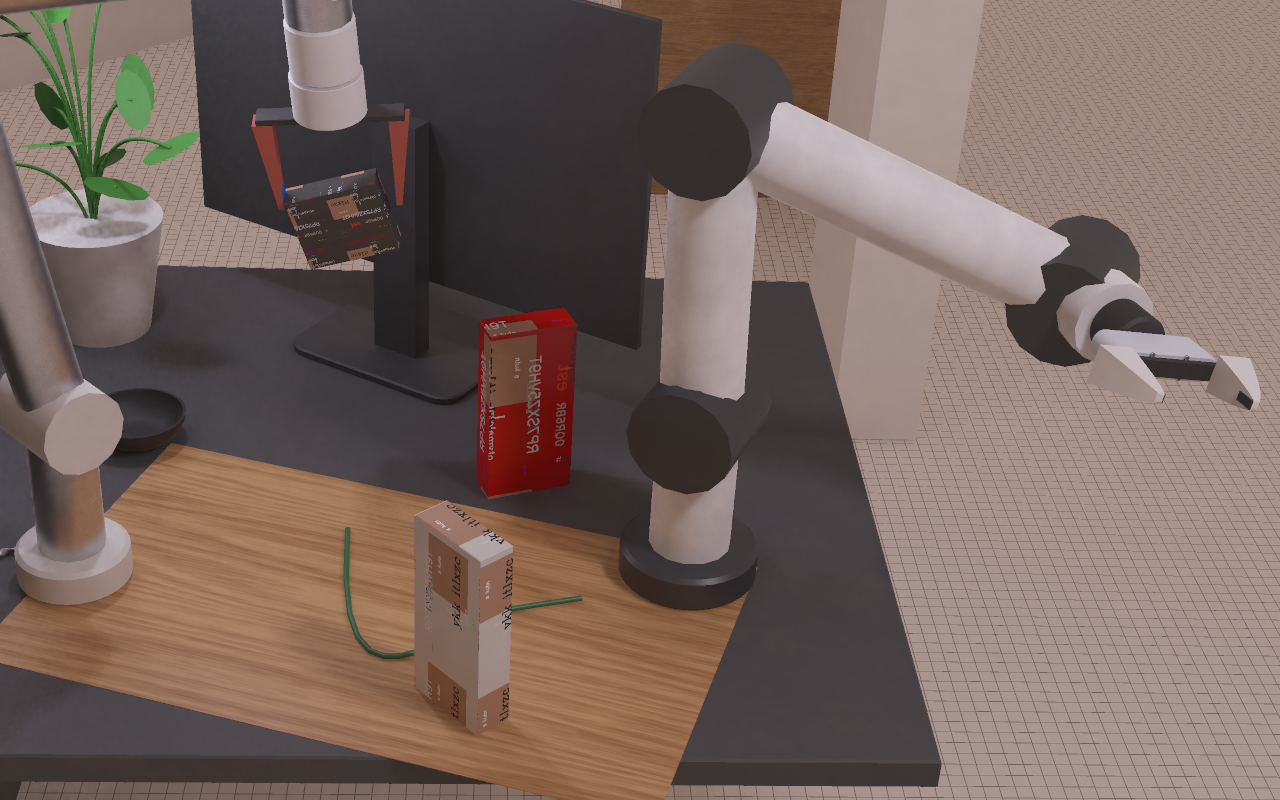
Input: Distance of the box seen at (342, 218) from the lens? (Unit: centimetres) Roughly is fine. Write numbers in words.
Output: one hundred eighty centimetres
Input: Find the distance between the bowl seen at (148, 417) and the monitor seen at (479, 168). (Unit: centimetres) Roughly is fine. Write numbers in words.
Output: forty-two centimetres
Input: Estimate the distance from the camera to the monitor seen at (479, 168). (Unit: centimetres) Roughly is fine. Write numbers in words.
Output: one hundred ninety-eight centimetres
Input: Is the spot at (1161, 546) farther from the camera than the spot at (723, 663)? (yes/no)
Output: yes
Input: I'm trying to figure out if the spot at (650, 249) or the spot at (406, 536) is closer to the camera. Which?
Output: the spot at (406, 536)
